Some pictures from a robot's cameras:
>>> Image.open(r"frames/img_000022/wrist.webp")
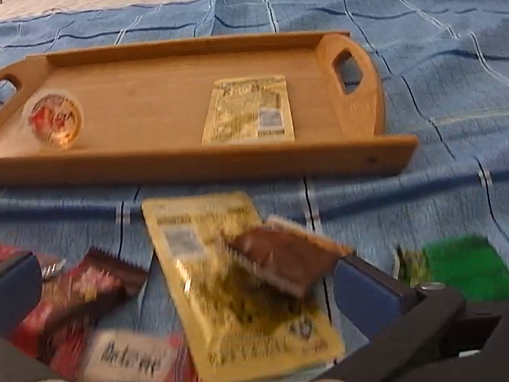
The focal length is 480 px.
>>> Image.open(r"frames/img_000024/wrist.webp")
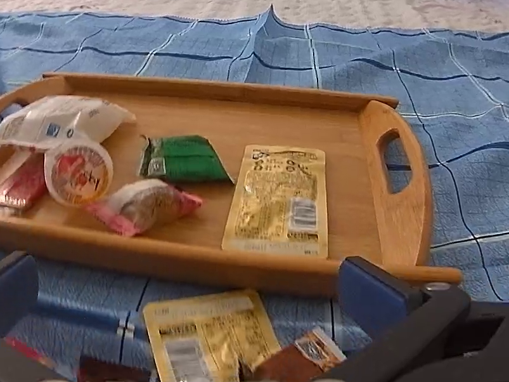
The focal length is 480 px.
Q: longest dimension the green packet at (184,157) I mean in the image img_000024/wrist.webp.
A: That's around 0.057 m.
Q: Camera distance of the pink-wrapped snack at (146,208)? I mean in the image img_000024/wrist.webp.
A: It's 0.283 m away.
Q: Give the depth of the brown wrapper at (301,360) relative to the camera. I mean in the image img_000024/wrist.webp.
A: Somewhere near 0.199 m.
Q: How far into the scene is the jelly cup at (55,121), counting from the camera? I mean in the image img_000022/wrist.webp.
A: Roughly 0.351 m from the viewpoint.
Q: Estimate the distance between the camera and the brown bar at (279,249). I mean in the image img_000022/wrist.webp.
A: The brown bar at (279,249) sits about 0.212 m away.
